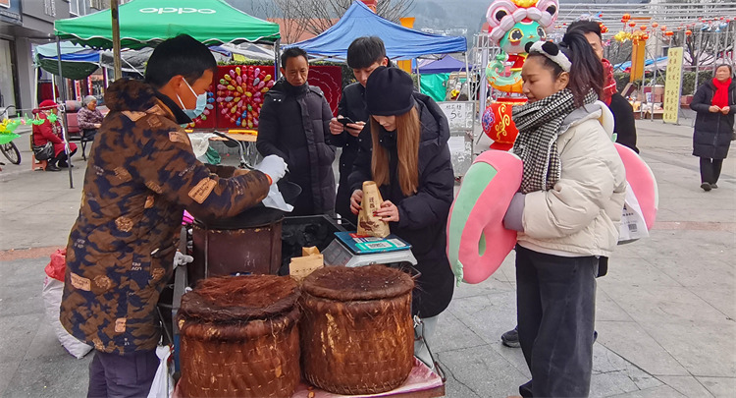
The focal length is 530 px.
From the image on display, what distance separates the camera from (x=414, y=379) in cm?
196

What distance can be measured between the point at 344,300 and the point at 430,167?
1.07 m

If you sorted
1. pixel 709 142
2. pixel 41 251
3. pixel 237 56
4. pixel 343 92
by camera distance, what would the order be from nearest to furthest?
pixel 343 92
pixel 41 251
pixel 709 142
pixel 237 56

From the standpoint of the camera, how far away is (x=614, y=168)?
2.15 m

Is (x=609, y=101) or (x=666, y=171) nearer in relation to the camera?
(x=609, y=101)

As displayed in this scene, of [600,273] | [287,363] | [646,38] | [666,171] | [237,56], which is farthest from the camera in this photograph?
[646,38]

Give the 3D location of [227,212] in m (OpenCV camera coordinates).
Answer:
(-0.50, 0.05, 1.88)

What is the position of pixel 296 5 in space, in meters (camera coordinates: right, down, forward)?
(-2.80, -7.61, 20.92)

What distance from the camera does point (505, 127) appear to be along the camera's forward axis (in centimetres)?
880

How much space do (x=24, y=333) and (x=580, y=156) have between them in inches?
151

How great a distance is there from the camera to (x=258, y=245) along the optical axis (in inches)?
86.1

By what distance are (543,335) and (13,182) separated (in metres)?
10.4

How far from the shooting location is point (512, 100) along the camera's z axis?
914 cm

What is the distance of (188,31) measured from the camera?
15.7 feet

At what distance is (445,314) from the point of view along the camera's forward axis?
414 centimetres

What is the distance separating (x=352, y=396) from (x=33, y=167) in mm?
11598

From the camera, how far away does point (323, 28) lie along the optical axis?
65.7 feet

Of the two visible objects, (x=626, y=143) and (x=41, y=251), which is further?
(x=41, y=251)

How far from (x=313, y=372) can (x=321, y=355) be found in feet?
0.30

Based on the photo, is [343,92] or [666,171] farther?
[666,171]

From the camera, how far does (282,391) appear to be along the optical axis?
1746mm

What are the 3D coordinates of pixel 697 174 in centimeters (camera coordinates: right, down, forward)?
(627, -47, 1012)

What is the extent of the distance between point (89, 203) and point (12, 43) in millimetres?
25110
